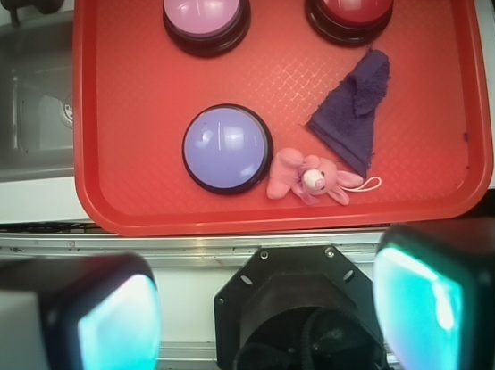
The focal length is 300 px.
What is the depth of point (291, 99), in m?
0.29
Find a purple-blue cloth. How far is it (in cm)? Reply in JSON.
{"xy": [354, 112], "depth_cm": 27.5}
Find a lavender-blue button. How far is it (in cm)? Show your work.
Pixel: (227, 146)
Opposite edges: (183, 149), (269, 149)
Size in pixels = 269 − 183 = 86 px
Physical size ≈ 7.5 cm
Distance = focal length × physical size / size in pixels = 300 × 7.5 / 86 = 26.2 cm
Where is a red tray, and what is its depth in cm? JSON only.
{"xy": [126, 164], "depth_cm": 28.3}
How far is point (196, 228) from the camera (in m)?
0.27
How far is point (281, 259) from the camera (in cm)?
26.2
